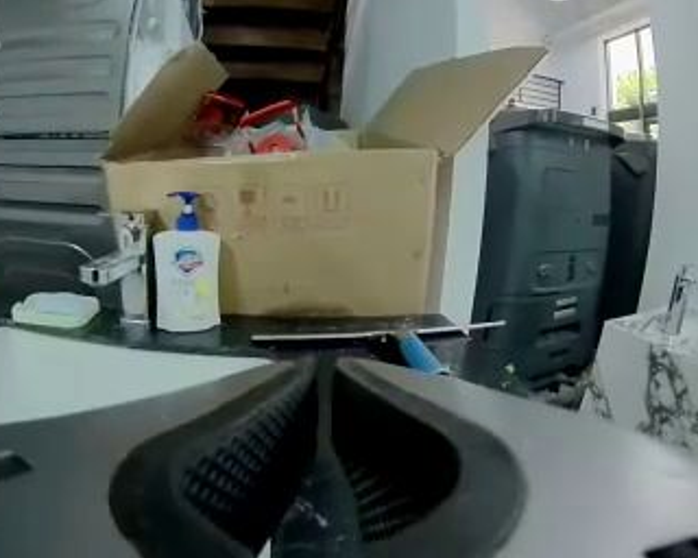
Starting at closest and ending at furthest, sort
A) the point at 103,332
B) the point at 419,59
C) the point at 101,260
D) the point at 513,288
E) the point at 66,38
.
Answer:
the point at 101,260 → the point at 103,332 → the point at 66,38 → the point at 419,59 → the point at 513,288

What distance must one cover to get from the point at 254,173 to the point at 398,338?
31.8 centimetres

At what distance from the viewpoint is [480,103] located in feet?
1.585

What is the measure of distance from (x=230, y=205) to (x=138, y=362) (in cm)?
25.1

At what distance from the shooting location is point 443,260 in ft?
2.693

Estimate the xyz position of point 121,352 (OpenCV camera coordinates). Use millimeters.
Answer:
(-299, 112, 394)

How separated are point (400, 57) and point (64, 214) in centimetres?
123.4

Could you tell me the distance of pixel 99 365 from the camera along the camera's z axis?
0.359 metres

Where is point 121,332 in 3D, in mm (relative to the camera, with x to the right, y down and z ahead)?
(-330, 94, 434)

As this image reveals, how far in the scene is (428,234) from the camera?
1.779ft

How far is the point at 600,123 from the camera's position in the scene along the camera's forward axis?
34.35 inches

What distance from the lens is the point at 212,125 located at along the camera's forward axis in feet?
2.571

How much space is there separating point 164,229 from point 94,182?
1.393 ft

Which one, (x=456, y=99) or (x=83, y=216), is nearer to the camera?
(x=456, y=99)

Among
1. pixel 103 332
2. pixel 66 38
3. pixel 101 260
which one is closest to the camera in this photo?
pixel 101 260

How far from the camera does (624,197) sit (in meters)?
1.100

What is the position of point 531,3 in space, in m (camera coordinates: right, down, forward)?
(3.666, -4.976, 4.450)

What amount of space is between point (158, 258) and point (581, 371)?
1.491m

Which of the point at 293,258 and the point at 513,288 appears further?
the point at 513,288

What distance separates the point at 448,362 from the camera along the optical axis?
46.3 cm

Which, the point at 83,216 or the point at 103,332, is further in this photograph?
the point at 83,216

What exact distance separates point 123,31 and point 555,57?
7.566 meters

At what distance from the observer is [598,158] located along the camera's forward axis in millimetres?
972
